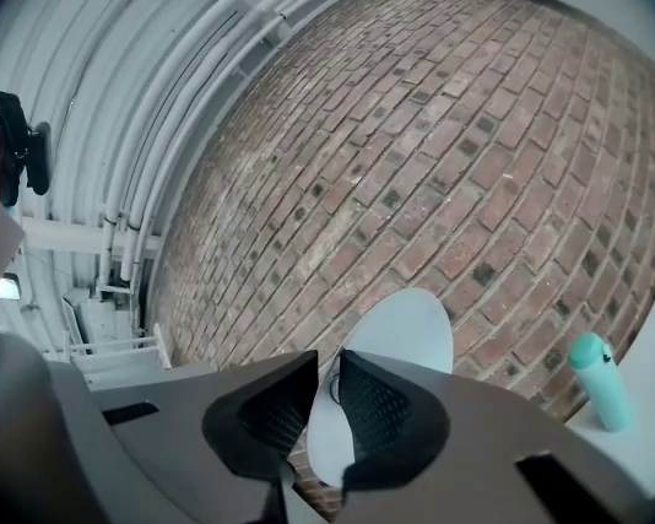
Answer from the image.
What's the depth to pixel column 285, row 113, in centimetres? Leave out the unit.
56.3
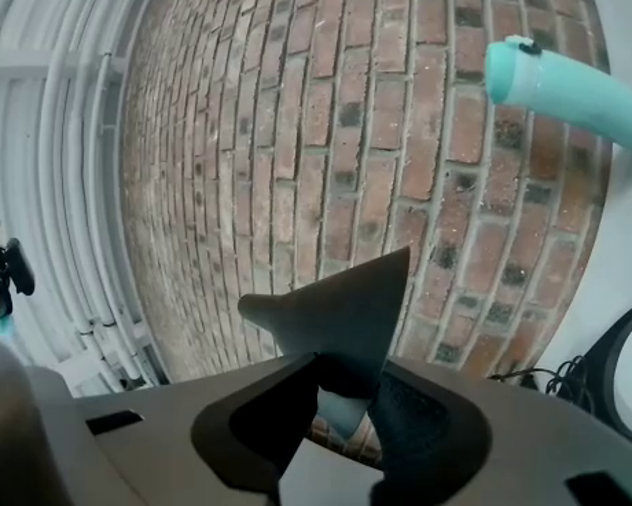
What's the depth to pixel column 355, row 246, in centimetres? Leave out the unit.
34.1
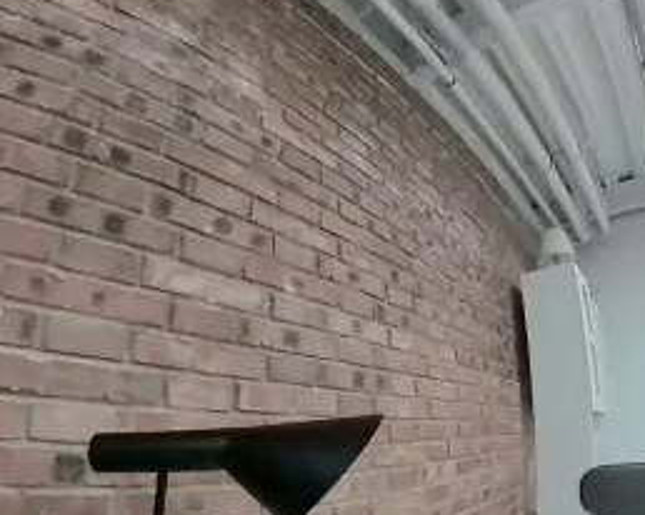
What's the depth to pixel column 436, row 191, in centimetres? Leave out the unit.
136.2
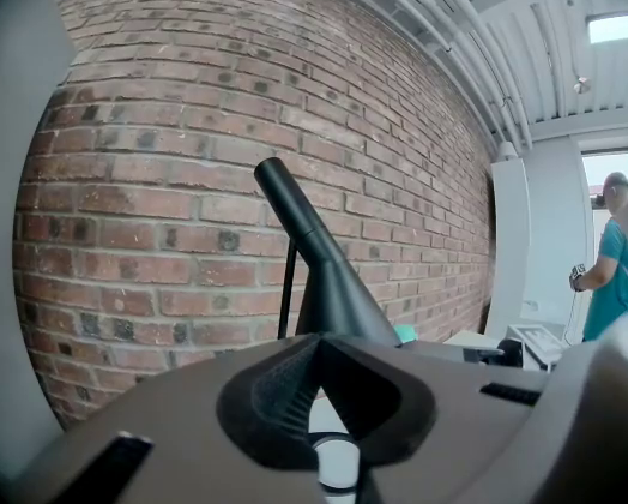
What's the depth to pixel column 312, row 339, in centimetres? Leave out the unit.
10.1
